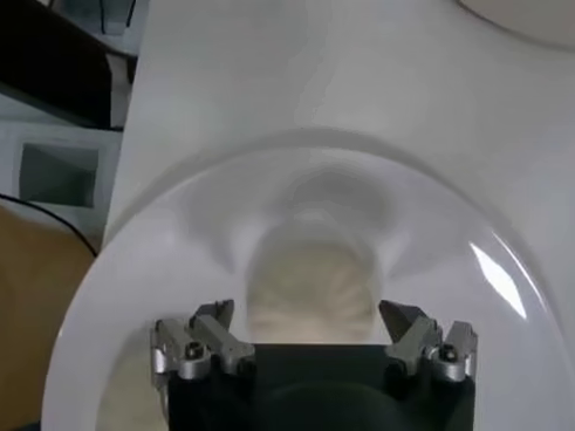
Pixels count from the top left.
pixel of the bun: (313,293)
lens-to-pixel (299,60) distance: 283 millimetres
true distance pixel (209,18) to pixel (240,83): 59 millimetres
